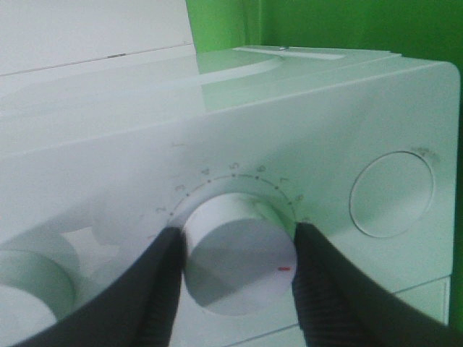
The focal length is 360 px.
Query: to get to the round flat button, which way does the gripper go and how far on each axis
A rough figure will do.
Result: I can touch the round flat button with my fingertips by moving 6 centimetres to the right, 1 centimetre up and 2 centimetres forward.
